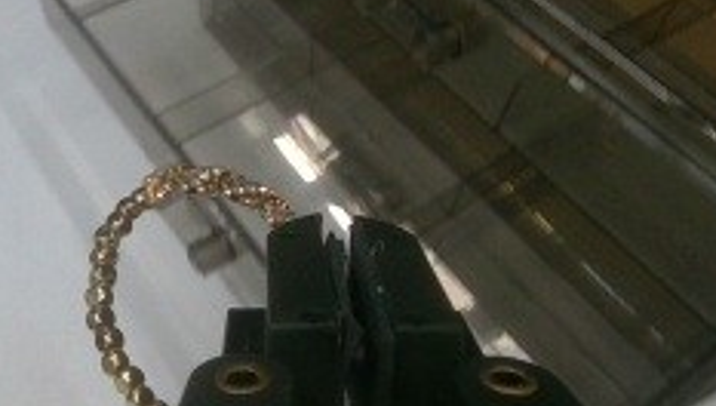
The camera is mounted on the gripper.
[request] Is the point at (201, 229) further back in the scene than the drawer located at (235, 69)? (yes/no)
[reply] No
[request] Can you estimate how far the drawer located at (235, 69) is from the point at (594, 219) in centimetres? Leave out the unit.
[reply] 17.0
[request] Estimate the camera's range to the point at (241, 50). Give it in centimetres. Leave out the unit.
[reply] 28.8
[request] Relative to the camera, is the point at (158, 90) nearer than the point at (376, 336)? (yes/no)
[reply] No
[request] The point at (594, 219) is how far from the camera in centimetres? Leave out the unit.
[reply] 17.7
